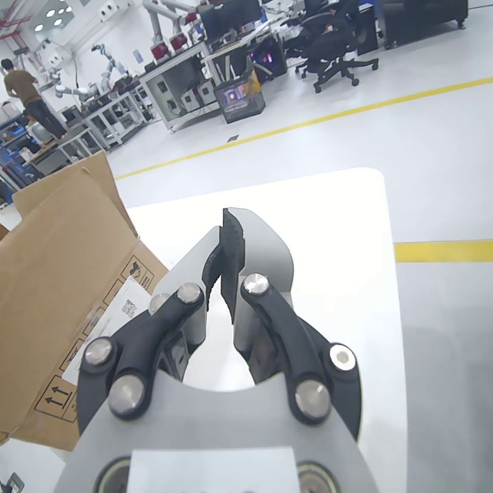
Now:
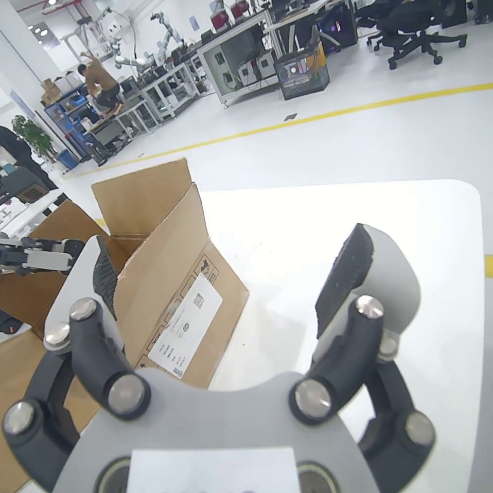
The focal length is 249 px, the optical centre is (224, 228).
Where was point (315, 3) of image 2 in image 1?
[247, 36]
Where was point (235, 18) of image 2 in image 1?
[175, 50]
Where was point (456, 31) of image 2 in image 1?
[369, 56]
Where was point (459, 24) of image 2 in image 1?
[372, 50]
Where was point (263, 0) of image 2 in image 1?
[199, 34]
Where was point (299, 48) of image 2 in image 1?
[235, 76]
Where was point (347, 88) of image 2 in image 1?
[282, 110]
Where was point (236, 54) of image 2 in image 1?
[178, 83]
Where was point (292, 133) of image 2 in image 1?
[234, 152]
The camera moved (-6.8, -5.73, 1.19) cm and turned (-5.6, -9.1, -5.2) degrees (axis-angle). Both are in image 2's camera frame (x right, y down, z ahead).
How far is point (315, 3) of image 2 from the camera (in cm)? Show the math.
In image 1: (247, 36)
Lens distortion: too large to triangulate
Estimated depth ≈ 254.9 cm
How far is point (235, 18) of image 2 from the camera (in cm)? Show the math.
In image 1: (175, 50)
Lens distortion: too large to triangulate
Estimated depth ≈ 312.0 cm
